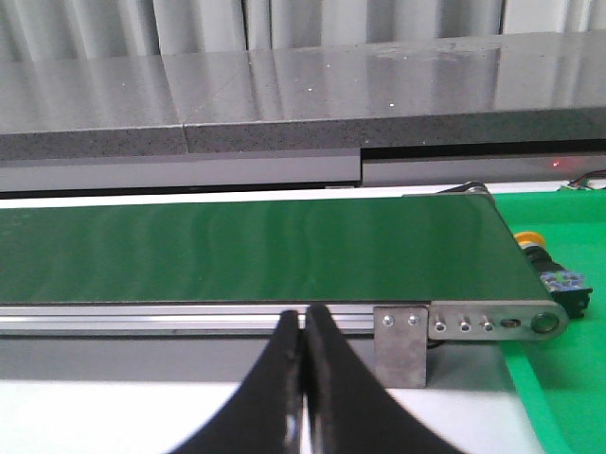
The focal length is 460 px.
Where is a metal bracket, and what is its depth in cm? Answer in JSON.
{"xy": [401, 325], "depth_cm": 29.1}
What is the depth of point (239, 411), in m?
0.072
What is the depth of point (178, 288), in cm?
32.1
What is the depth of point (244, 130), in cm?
56.6
